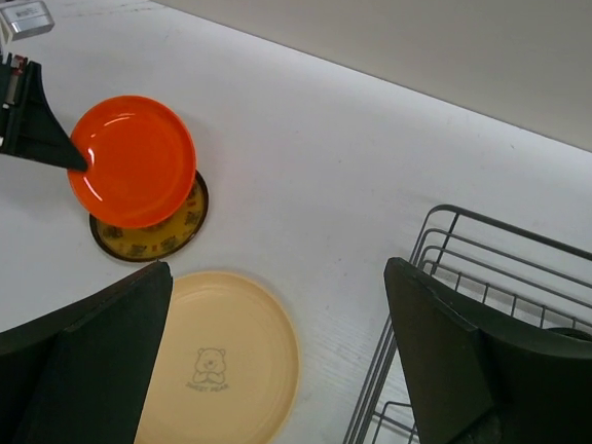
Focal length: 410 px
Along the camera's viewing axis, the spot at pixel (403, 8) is forty-nine centimetres out.
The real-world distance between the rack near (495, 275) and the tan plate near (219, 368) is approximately thirty-three centimetres.
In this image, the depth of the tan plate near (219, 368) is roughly forty-three centimetres.
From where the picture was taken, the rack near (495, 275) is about forty-seven centimetres away.
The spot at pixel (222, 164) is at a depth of fifty-five centimetres.
